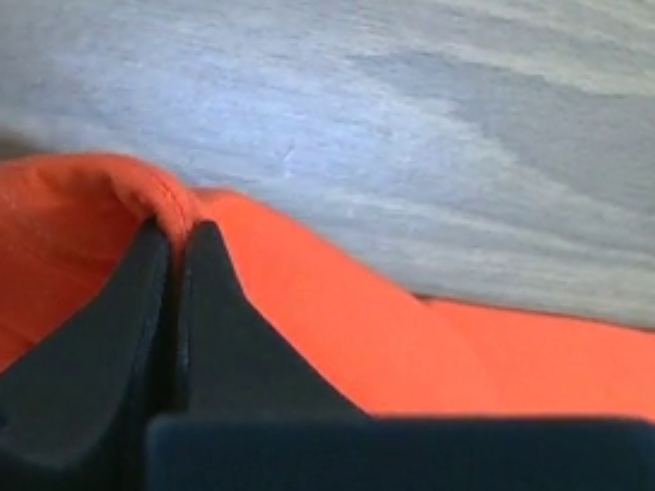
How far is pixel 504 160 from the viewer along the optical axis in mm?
232

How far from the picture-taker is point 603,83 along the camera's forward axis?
9.65 inches

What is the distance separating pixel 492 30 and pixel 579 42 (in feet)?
0.09

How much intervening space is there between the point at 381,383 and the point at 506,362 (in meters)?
0.04

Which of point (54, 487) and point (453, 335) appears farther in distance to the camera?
point (453, 335)

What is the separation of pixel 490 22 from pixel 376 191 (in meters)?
0.05

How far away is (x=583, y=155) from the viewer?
0.807ft

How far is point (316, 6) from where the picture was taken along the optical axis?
0.646 ft

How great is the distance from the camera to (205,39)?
7.29 inches

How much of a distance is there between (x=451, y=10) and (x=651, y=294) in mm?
103

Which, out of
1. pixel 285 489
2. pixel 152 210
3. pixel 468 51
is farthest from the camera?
pixel 468 51

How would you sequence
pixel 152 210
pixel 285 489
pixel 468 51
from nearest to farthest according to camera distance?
1. pixel 285 489
2. pixel 152 210
3. pixel 468 51

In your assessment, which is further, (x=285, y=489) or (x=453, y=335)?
(x=453, y=335)

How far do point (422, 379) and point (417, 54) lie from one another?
0.238 ft

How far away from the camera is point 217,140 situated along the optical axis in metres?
0.19

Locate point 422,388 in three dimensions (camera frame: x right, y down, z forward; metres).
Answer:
(0.020, 0.031, 0.218)

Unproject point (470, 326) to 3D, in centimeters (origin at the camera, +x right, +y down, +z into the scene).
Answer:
(3.3, 1.9, 23.3)

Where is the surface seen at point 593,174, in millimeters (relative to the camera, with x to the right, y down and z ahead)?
(67, -19, 249)

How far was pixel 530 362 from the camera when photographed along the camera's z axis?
0.802ft

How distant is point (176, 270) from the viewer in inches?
4.98

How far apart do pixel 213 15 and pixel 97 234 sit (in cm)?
5.3

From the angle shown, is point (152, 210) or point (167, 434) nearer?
point (167, 434)

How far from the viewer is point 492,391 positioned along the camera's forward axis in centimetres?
23.6
